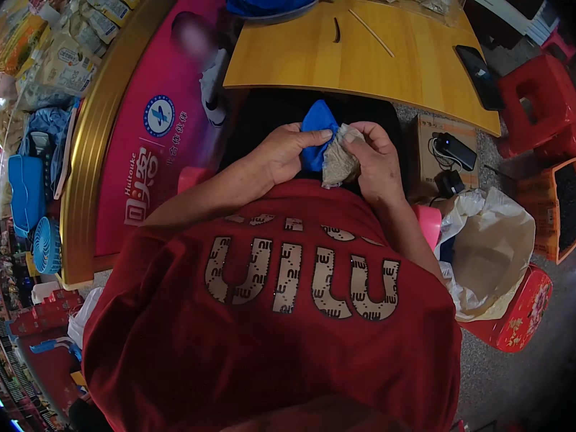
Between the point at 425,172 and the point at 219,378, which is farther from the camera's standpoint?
the point at 425,172

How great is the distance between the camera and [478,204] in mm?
381

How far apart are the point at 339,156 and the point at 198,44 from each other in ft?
1.44

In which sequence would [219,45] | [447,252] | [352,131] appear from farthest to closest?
[447,252], [219,45], [352,131]

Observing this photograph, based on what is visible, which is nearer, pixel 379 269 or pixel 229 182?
pixel 379 269

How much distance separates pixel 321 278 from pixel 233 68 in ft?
1.42

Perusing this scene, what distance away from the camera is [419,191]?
642 millimetres

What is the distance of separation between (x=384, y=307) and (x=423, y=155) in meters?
0.66

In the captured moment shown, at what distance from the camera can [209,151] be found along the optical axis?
1.938 ft

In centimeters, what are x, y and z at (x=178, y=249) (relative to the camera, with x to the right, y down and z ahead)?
(-9.2, 2.9, 17.0)

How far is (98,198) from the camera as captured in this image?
0.27m

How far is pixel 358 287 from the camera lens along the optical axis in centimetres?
16.1

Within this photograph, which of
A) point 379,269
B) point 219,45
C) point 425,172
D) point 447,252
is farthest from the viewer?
point 447,252

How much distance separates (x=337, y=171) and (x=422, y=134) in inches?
22.24

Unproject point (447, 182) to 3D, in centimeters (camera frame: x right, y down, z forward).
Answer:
(51.4, -10.0, 56.8)

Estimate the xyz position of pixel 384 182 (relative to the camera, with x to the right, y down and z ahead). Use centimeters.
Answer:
(11.5, -3.8, 24.4)

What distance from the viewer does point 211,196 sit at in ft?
0.87

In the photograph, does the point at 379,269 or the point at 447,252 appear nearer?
the point at 379,269

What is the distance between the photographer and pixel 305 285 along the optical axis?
0.533 ft

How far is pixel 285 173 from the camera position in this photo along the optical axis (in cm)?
28.9

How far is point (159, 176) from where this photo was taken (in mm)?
425

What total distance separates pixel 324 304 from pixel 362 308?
30mm

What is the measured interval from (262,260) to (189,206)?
149 millimetres
